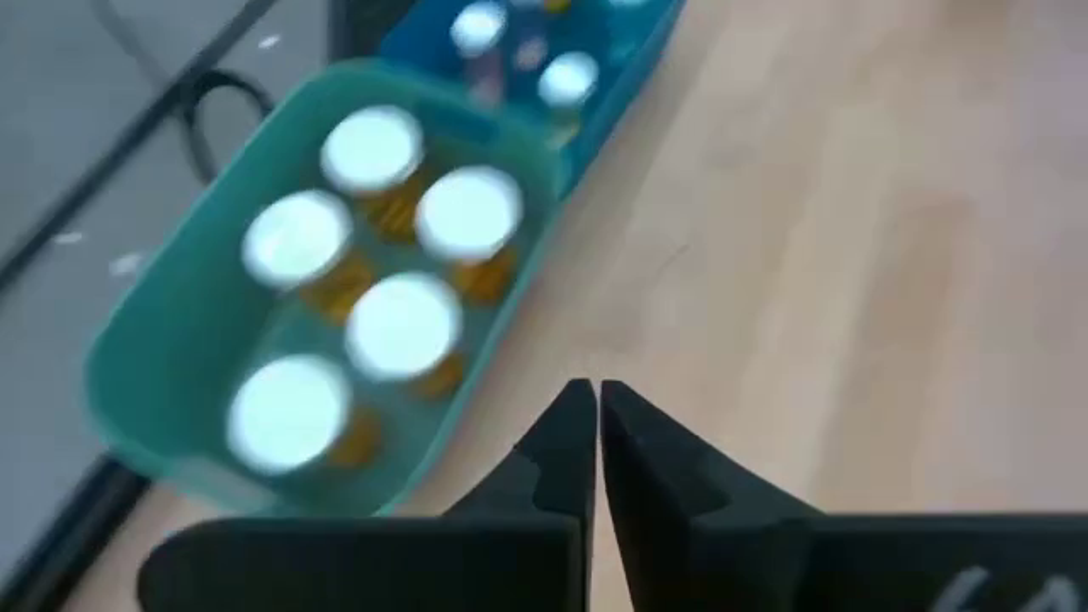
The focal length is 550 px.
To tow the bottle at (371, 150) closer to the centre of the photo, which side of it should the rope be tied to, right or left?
right
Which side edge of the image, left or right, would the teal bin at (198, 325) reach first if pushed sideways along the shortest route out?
left
